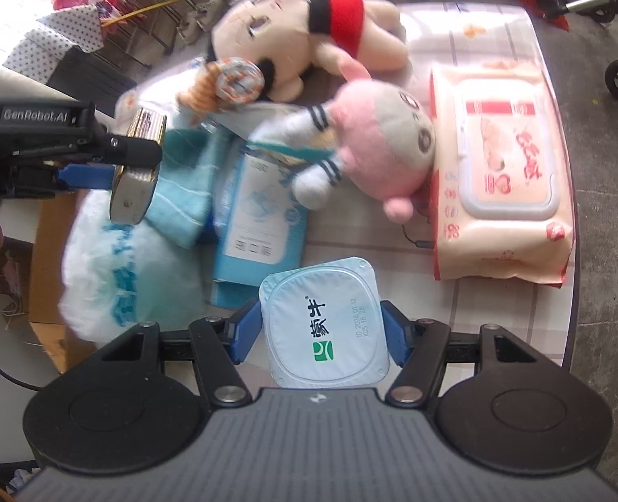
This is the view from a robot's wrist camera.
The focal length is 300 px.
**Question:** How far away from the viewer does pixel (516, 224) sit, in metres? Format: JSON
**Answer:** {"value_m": 0.175}

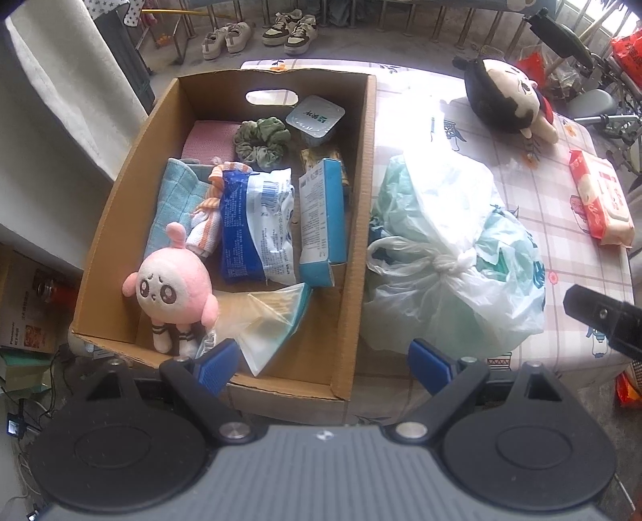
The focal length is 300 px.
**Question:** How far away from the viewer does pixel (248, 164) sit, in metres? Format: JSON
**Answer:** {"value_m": 0.403}

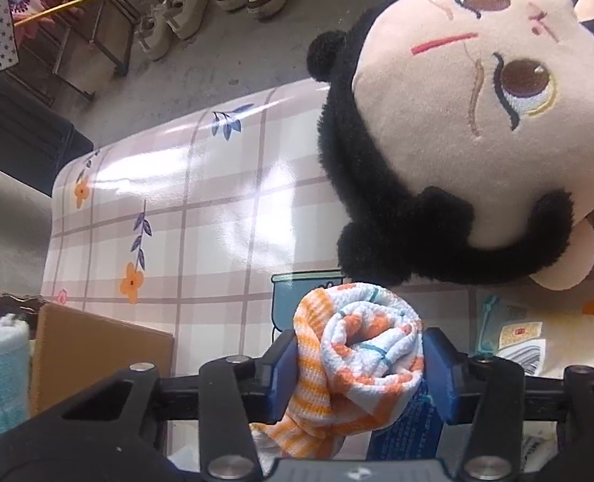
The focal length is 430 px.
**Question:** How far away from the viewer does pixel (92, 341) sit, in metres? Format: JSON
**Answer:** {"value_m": 0.263}

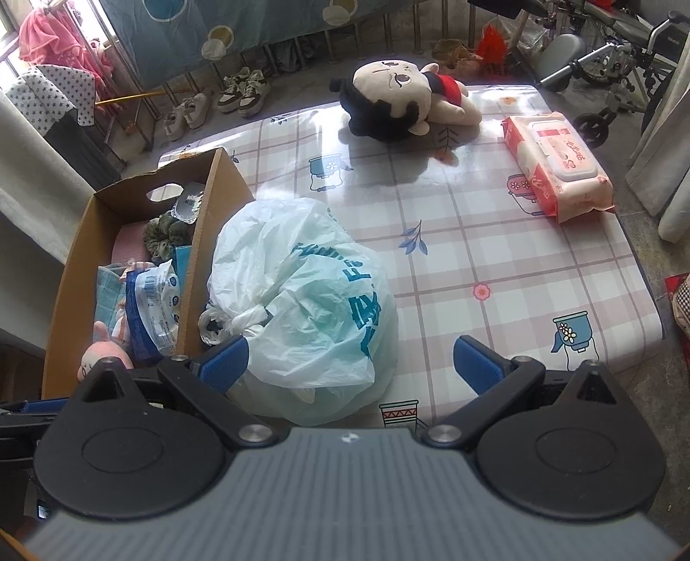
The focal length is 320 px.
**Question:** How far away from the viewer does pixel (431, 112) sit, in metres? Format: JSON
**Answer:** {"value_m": 0.446}

